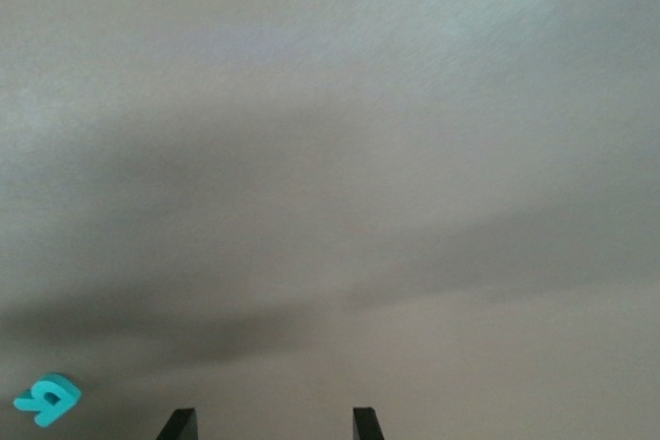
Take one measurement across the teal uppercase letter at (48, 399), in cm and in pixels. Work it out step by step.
Physical size ≈ 2.6 cm
Edges: (35, 382), (61, 415)
Size in the image = √((61 - 35)² + (415 - 382)²) = 42 px
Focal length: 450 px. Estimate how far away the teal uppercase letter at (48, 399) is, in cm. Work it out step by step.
Depth = focal length × physical size / size in the image = 450 × 2.6 / 42 = 27.9 cm
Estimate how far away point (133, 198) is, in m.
0.235
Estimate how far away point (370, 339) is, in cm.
26.5
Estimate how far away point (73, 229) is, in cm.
24.1
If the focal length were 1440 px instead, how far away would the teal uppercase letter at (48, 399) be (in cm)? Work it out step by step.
Depth = focal length × physical size / size in the image = 1440 × 2.6 / 42 = 89.1 cm
